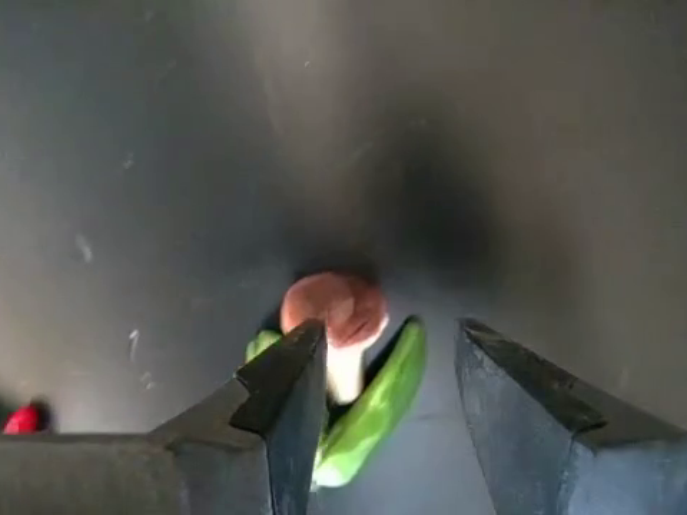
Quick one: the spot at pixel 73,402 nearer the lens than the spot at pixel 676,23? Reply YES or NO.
NO

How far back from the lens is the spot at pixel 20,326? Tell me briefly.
The camera is 14.7 centimeters from the spot at pixel 20,326.

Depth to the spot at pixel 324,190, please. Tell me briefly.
It's roughly 13.1 centimeters from the lens.

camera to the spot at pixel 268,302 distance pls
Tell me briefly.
Looks like 13.9 centimeters.

